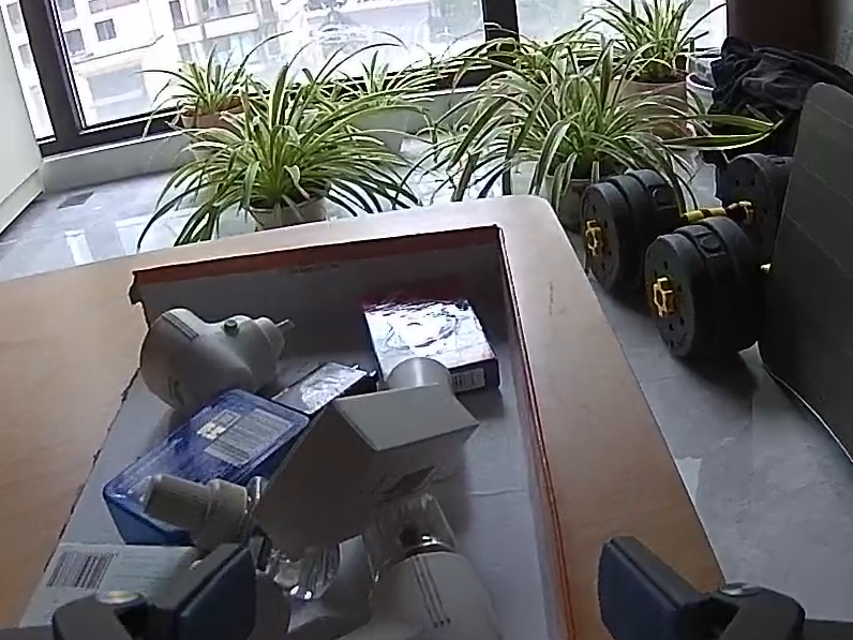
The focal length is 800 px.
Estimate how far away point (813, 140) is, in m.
0.901
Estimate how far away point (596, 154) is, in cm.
135.2
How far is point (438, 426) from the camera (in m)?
0.301
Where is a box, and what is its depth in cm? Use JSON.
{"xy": [442, 331], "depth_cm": 43.6}
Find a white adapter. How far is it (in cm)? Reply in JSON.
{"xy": [192, 360], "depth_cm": 40.1}
